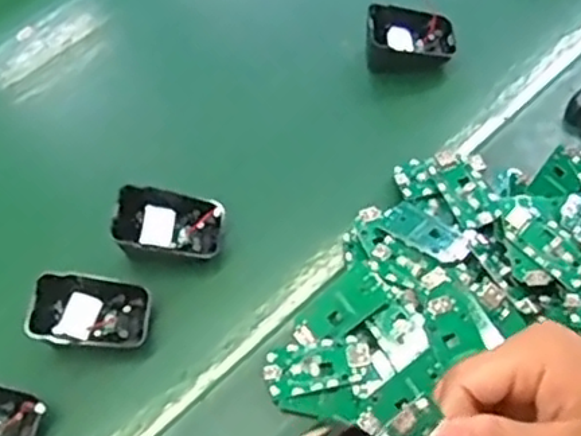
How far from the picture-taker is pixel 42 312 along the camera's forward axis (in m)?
0.49

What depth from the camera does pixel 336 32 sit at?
25.24 inches

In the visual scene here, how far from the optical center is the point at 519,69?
1.992ft

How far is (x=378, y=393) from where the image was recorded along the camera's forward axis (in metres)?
0.46

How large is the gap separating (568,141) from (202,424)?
0.33 meters

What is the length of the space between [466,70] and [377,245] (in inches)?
6.86

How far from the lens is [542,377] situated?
0.30 meters

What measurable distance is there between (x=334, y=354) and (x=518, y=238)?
14.1 centimetres

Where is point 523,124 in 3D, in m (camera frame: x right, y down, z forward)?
(0.178, -0.070, 0.577)

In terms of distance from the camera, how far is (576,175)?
53.7cm

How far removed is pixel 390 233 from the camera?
0.52m

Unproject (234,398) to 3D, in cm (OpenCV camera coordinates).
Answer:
(-3.2, 11.1, 48.1)

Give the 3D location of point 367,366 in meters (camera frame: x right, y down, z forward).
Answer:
(0.049, 0.091, 0.473)

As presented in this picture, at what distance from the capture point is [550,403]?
0.30 meters

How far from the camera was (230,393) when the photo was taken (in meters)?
0.48
